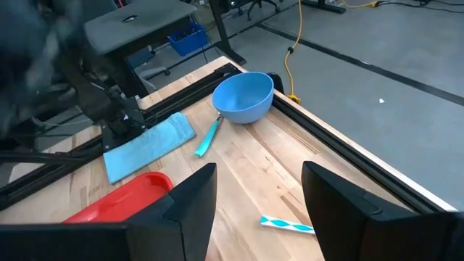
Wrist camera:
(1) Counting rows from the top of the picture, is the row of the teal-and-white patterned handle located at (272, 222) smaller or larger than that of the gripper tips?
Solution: larger
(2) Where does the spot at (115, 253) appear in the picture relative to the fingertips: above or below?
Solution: below
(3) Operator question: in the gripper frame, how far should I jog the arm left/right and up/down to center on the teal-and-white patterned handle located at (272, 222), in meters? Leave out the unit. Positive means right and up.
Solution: +0.049, -0.218
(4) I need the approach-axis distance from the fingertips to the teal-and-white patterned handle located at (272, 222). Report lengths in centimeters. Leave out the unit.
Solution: 21.1
